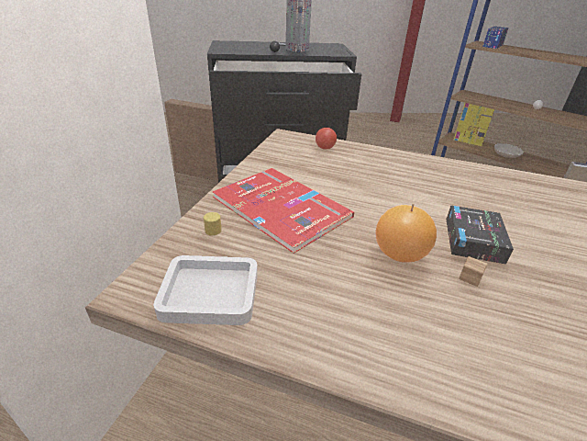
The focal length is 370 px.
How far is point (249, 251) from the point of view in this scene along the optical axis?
488 millimetres

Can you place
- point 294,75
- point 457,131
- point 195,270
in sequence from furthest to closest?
point 457,131 → point 294,75 → point 195,270

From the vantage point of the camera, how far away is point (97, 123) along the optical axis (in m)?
0.75

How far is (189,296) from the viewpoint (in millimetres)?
416

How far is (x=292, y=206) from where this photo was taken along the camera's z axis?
1.839 feet

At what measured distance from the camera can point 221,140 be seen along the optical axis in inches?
61.79

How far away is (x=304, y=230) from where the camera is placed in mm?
513

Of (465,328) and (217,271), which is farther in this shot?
(217,271)

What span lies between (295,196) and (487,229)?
0.903ft

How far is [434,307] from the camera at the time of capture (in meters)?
0.42

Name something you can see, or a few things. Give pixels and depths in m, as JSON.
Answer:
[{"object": "book", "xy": [283, 209], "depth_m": 0.553}, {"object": "tray", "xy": [207, 290], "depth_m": 0.424}, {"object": "cylinder", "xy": [212, 223], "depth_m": 0.499}, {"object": "ball", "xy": [326, 138], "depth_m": 0.727}]

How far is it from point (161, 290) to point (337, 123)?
123.3 centimetres

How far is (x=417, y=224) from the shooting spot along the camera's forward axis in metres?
0.44

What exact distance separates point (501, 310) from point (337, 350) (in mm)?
199

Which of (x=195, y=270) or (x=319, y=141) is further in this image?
(x=319, y=141)

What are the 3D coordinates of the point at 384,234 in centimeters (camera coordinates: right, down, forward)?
(11.1, 1.7, 45.5)

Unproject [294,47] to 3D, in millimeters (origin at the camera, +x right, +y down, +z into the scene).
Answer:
(5, -680, 1465)

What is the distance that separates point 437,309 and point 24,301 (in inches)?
27.71
